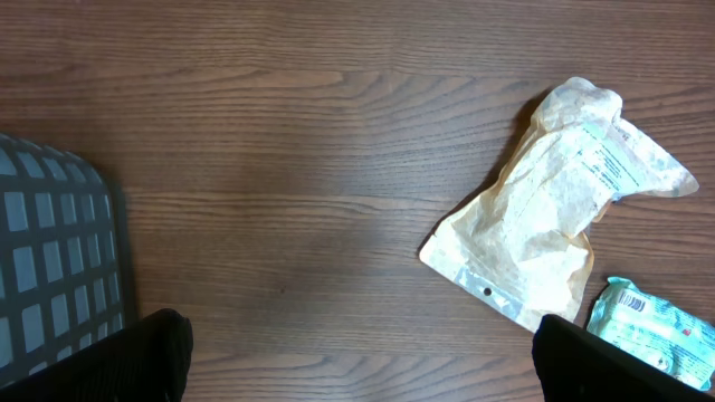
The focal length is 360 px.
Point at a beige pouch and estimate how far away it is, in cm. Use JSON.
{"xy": [507, 247], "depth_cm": 33.1}
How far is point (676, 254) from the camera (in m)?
0.372
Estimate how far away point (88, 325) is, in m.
0.269
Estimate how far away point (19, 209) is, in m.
0.215
